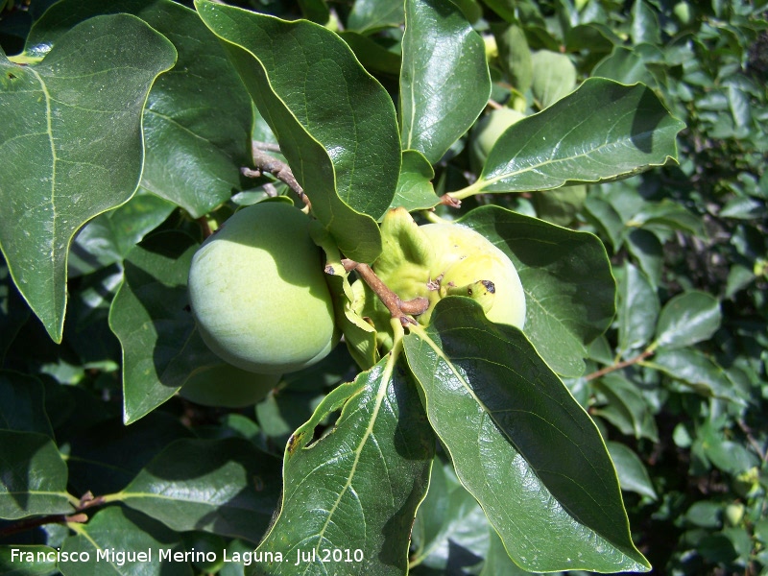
**Question:** is point (x=126, y=92) further away than 45cm from cam
Answer yes or no.
**Answer:** no

**Question:** For this image, determine the depth of the twig @ (x=388, y=294).
**Answer:** Approximately 27.5cm.

**Question:** Who's farther from the camera here, the large glossy leaf @ (x=582, y=141) or the unripe green persimmon @ (x=262, y=292)?
**Answer:** The large glossy leaf is more distant.

**Question:** In this picture, how far from the camera is point (x=220, y=260)?
**Answer:** 26.0cm, roughly.

**Question:** Please tell me the depth of point (x=126, y=233) as seen from the camera.
**Answer:** Roughly 37.0cm from the viewpoint.

**Question:** Distance of point (x=533, y=431) from the lens?
**Answer:** It's 26.3cm away.

